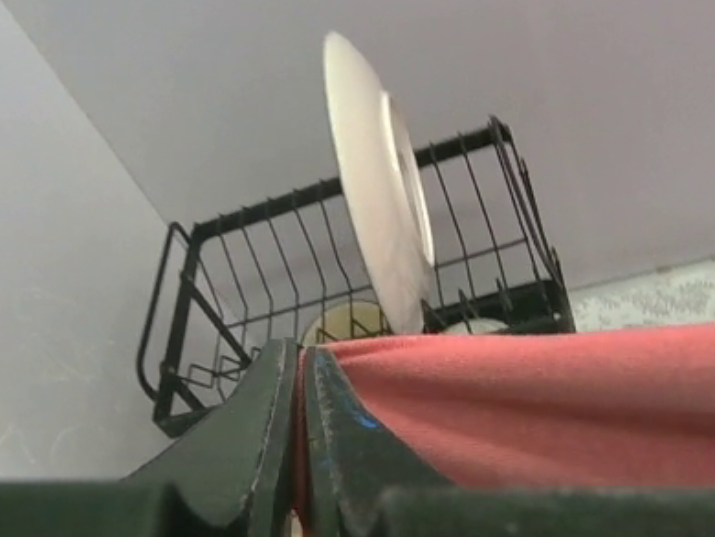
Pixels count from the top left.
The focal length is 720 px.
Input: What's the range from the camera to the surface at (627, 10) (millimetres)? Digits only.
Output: 557
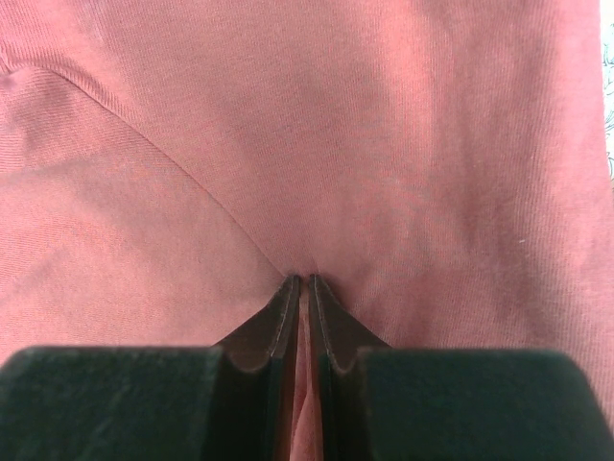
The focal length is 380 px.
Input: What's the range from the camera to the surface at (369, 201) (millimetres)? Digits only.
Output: 127
